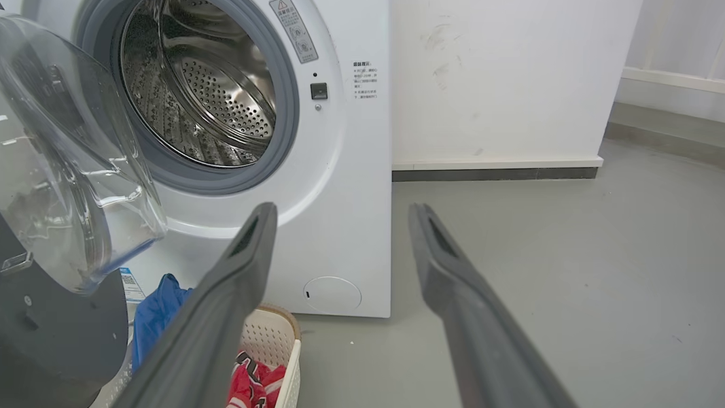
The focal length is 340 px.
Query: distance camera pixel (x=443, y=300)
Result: Roughly 8.5 cm.
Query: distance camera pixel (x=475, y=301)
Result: Roughly 7.7 cm.
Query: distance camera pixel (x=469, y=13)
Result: Roughly 90.0 cm.
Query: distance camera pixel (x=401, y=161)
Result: Roughly 114.6 cm.
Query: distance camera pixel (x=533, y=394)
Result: Roughly 6.0 cm.
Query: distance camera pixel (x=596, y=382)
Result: Roughly 60.5 cm.
